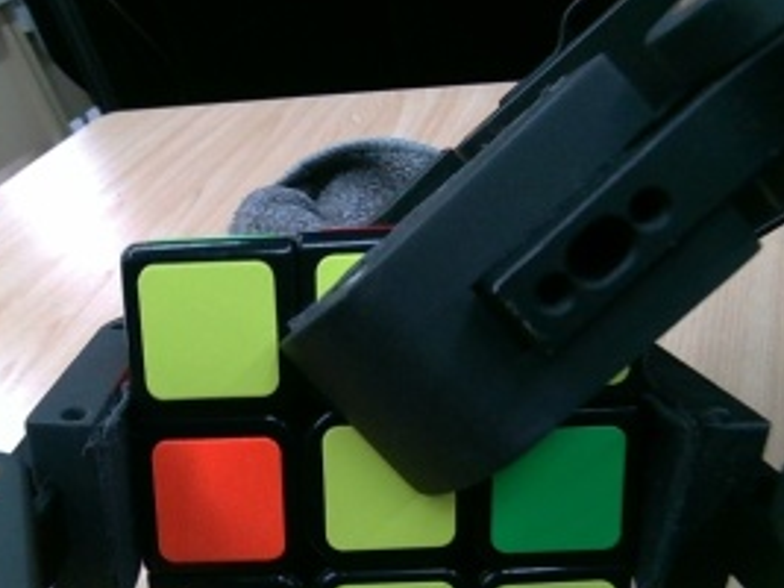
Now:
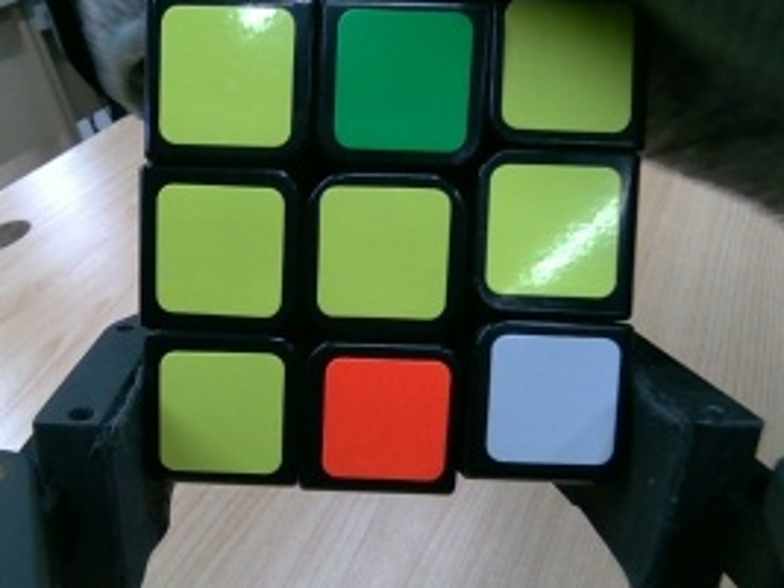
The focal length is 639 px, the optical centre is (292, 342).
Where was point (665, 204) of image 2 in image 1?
hidden
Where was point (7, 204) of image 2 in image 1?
out of view
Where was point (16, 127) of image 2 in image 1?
[8, 133]
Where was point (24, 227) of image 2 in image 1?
out of view
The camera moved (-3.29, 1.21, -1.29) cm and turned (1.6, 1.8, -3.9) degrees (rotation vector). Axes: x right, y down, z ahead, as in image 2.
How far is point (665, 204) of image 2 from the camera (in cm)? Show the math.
Match in image 1: hidden, so can't triangulate
Depth by eye ~ 33.5 cm
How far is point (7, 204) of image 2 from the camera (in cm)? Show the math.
Match in image 1: out of view, so can't triangulate
Depth by eye ~ 53.0 cm
